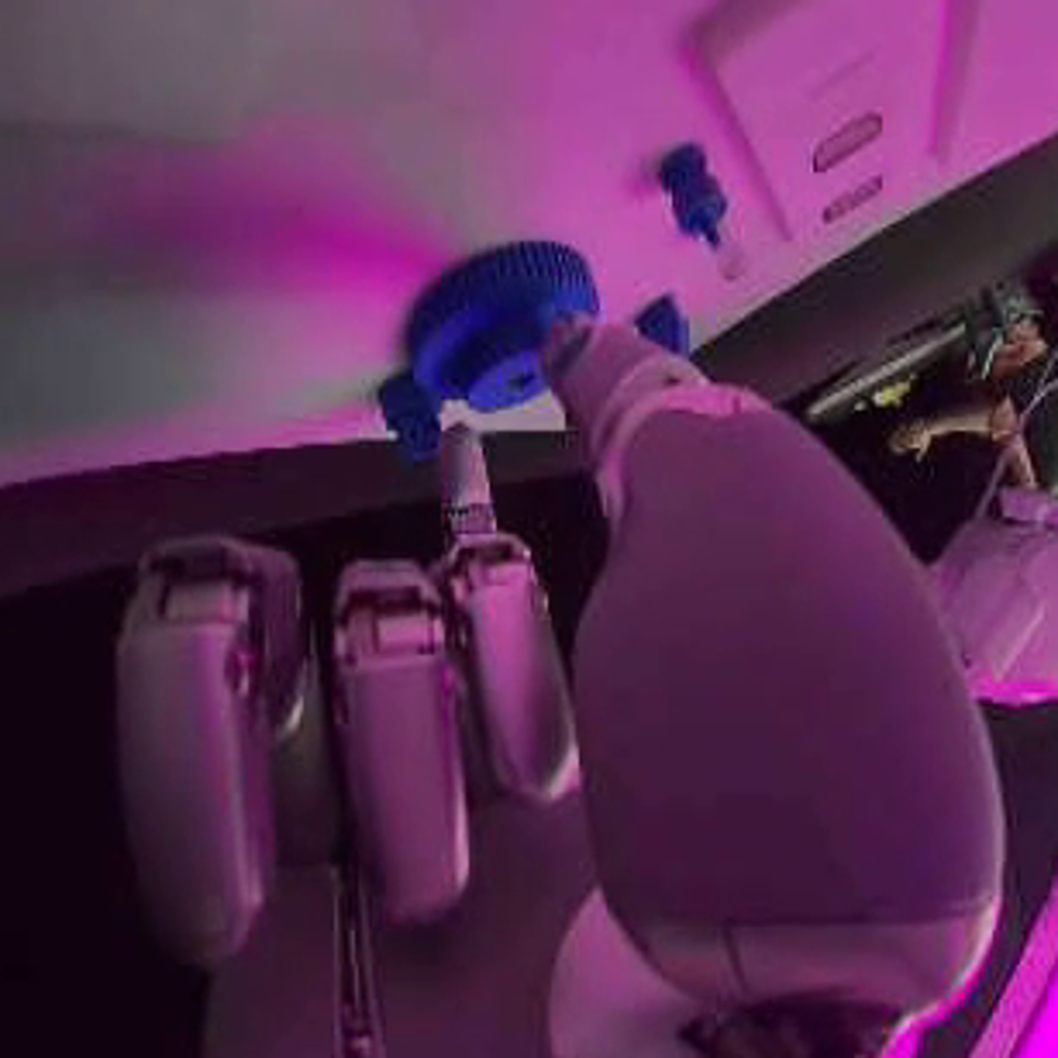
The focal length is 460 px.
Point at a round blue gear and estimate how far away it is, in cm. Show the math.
Position in the image: (477, 336)
Edge pixels: (428, 396), (575, 250)
Size in the image = sqrt((575 - 428)**2 + (396 - 250)**2) = 207 px
Real size ~ 5.9 cm
Depth = focal length * real size / size in the image = 460 * 5.9 / 207 = 13.1 cm
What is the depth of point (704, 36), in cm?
7.2
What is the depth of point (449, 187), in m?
0.088
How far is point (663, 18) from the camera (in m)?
0.067
